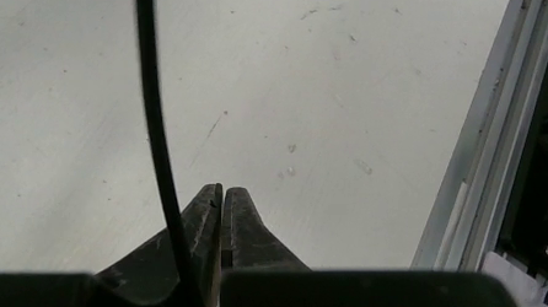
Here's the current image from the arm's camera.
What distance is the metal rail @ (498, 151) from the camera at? Around 36.7 cm
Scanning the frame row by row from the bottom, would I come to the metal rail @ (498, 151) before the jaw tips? No
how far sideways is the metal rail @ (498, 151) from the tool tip Right by 20.1 cm
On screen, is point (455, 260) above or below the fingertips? Below
